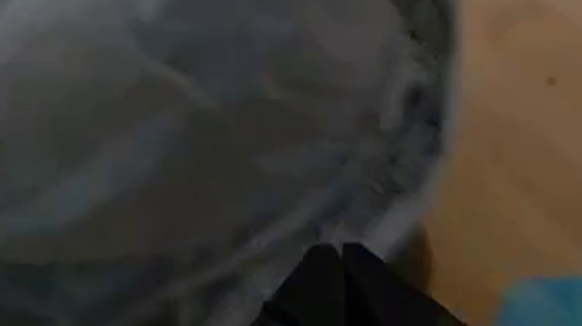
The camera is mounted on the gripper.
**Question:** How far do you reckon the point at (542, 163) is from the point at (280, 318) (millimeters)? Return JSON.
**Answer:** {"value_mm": 239}

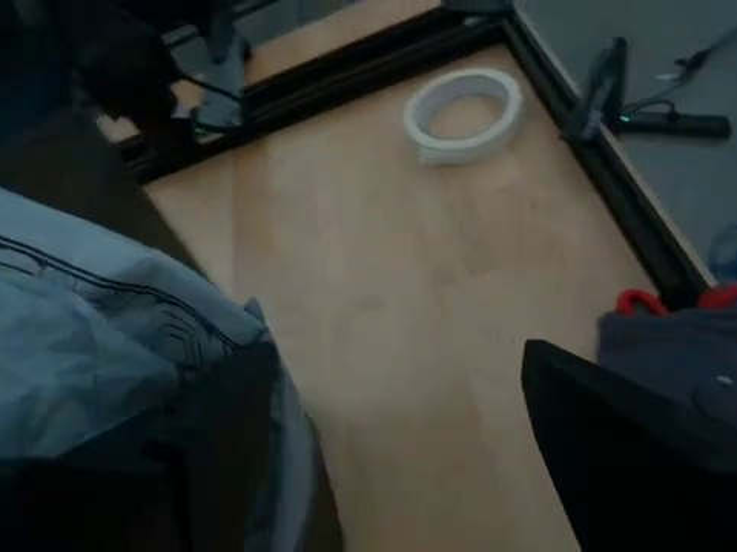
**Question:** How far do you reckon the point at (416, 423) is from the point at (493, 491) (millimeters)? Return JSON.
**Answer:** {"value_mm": 60}

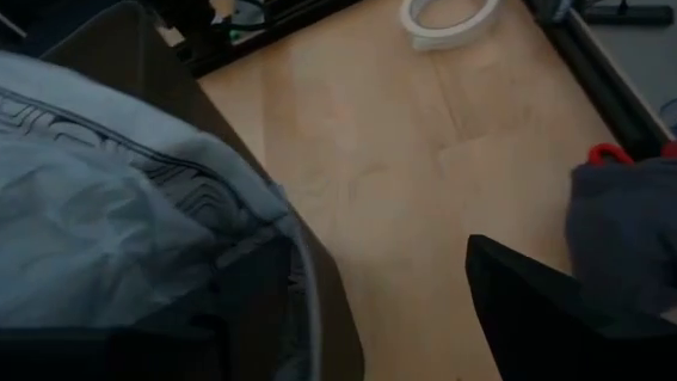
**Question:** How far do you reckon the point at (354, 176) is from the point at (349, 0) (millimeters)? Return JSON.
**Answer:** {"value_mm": 253}

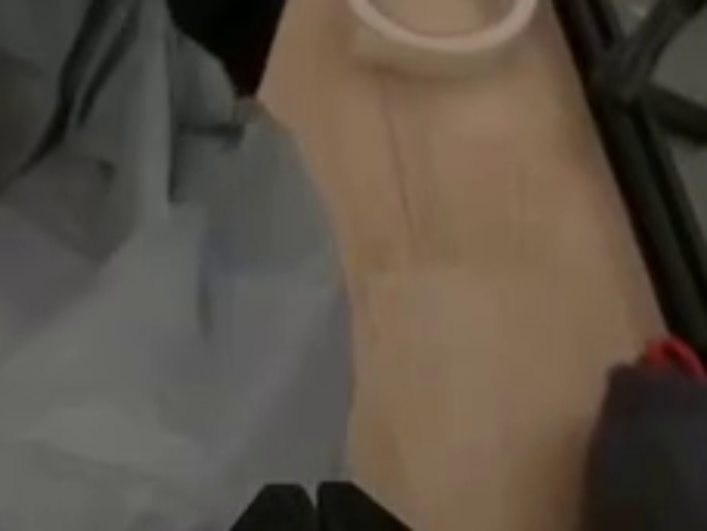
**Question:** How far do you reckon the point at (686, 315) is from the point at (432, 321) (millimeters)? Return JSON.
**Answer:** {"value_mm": 107}

